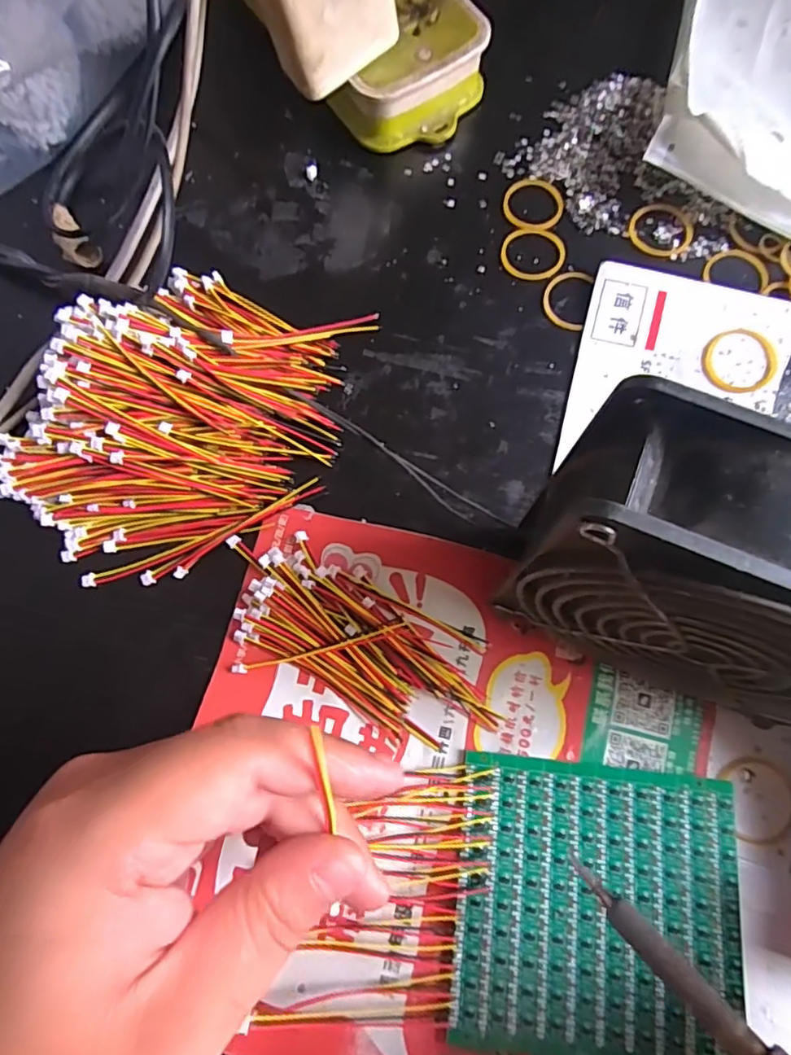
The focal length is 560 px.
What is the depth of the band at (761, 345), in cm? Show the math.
Opposite edges: (700, 361), (778, 361)
Real size ≈ 3.6 cm
Size in pixels = 778 - 700 = 78 px
Distance from the camera = focal length × real size / size in pixels = 560 × 3.6 / 78 = 25.8 cm
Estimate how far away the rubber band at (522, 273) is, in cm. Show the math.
Opposite edges: (499, 255), (565, 255)
Real size ≈ 3.3 cm
Size in pixels = 565 - 499 = 66 px
Distance from the camera = focal length × real size / size in pixels = 560 × 3.3 / 66 = 28.0 cm
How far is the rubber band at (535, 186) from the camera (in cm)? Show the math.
Opposite edges: (502, 203), (564, 203)
Real size ≈ 3.1 cm
Size in pixels = 564 - 502 = 62 px
Distance from the camera = focal length × real size / size in pixels = 560 × 3.1 / 62 = 28.0 cm
